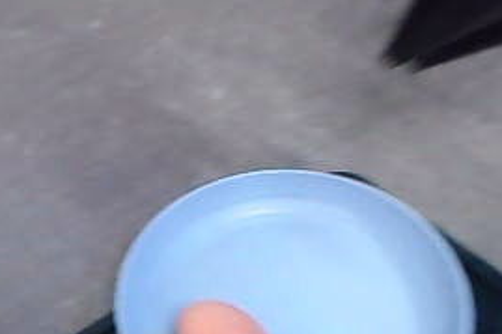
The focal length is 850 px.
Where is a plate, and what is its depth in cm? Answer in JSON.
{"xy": [357, 288], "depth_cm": 52.8}
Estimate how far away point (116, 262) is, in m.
0.57
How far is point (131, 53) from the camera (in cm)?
72.8
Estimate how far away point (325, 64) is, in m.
0.69
